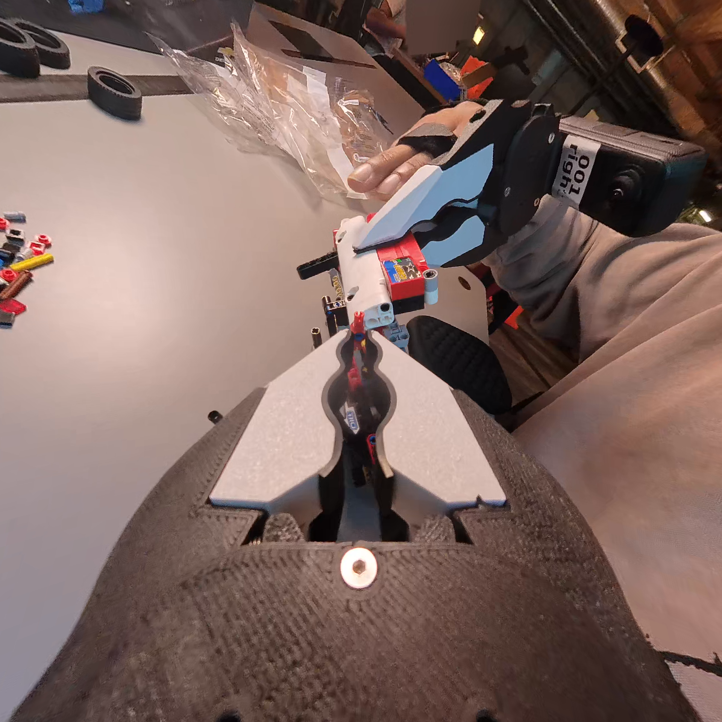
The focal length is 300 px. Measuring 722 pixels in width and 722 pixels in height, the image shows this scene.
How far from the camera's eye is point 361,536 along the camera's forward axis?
22.7cm

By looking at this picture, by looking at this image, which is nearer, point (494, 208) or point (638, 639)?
point (638, 639)

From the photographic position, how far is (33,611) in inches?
5.07

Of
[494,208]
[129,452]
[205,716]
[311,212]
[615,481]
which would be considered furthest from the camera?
[311,212]

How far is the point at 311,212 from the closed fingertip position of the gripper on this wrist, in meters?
0.347

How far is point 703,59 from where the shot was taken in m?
3.997

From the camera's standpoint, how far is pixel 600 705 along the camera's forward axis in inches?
1.48

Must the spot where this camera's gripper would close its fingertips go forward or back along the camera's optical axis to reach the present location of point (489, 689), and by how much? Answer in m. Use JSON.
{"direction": "back", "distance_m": 0.114}

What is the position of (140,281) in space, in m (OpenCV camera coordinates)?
(-0.170, -0.061, 0.233)

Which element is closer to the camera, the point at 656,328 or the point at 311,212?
the point at 656,328

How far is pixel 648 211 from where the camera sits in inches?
6.59

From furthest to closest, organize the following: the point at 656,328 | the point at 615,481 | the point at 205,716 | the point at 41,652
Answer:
the point at 656,328 → the point at 615,481 → the point at 41,652 → the point at 205,716

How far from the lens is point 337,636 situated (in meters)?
0.043

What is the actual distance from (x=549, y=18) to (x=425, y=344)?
21.769 feet

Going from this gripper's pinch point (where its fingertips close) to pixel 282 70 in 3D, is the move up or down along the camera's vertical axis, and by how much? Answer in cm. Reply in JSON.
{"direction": "up", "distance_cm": 41.5}

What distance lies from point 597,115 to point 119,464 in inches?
263.67

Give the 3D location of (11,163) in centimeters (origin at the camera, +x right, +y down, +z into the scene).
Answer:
(-26.0, -14.7, 22.5)

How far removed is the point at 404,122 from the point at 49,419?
1.191m

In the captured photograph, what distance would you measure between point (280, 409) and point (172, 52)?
57.5cm

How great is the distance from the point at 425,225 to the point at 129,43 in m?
0.489

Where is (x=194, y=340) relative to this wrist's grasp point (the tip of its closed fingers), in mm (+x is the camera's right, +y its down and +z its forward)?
(-128, -1, 80)

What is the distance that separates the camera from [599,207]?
0.192 metres

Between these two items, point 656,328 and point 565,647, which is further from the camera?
point 656,328

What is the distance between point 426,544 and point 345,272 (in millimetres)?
152

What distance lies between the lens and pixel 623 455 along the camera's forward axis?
258mm

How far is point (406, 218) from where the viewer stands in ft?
0.576

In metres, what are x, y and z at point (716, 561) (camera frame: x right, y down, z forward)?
(0.222, 0.125, 0.190)
